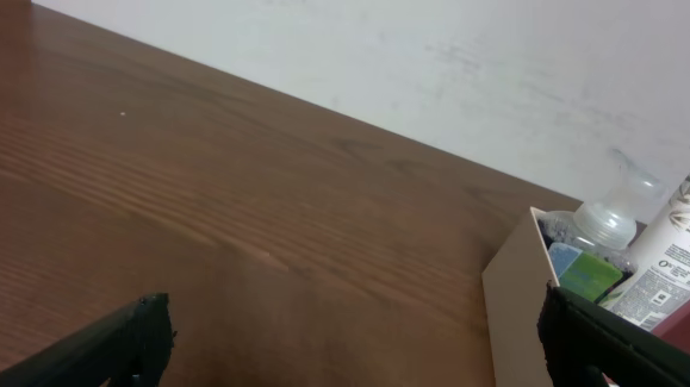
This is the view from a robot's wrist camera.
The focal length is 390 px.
Prompt: Looking at the gripper, is the bottle at pixel (588, 236) off to its left or its right?
Response: right

Prompt: How far is the bottle at pixel (588, 236) beyond where the jaws currently end, along the gripper axis?
Response: approx. 0.176 metres

